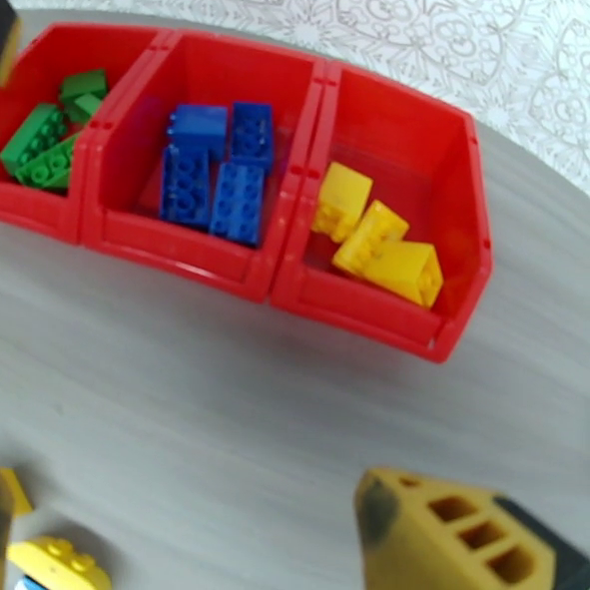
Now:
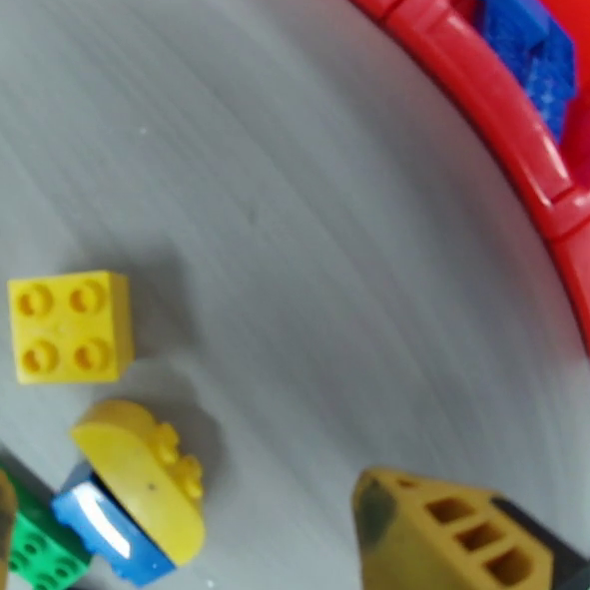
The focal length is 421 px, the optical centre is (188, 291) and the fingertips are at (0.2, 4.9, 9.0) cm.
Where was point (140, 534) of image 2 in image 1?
out of view
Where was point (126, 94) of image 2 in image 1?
out of view
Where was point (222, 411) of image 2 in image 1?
[107, 531]
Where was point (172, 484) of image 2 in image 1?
[63, 566]
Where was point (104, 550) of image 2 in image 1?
out of view
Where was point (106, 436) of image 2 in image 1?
[19, 549]
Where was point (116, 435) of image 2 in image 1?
[23, 547]
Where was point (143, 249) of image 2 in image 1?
[12, 450]
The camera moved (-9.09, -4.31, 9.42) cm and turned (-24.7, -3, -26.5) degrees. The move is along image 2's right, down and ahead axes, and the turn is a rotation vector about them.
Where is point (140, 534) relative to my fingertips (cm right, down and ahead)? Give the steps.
Same point in image 1: out of view, so can't triangulate
Depth ~ 12.4 cm
Right of the camera ~ -1.6 cm
Down from the camera ~ 8.3 cm
Offset = (right, down, depth) - fingertips = (-1.6, 8.3, 12.4) - (0.2, 4.9, 9.0) = (-1.8, 3.4, 3.4) cm
Between the fingers? no
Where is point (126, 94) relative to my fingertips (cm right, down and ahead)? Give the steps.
Same point in image 1: out of view, so can't triangulate
Depth ~ 15.4 cm
Right of the camera ~ -2.5 cm
Down from the camera ~ -7.9 cm
Offset = (right, down, depth) - fingertips = (-2.5, -7.9, 15.4) - (0.2, 4.9, 9.0) = (-2.7, -12.8, 6.4) cm
Between the fingers? no
